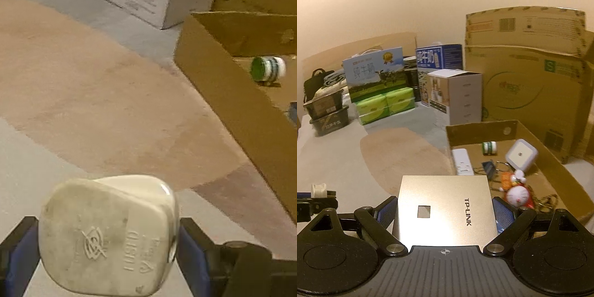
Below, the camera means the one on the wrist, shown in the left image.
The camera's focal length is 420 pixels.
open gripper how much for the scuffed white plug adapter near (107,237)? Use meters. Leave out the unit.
0.047
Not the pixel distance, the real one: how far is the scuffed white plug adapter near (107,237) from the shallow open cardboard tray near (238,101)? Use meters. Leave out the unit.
0.279
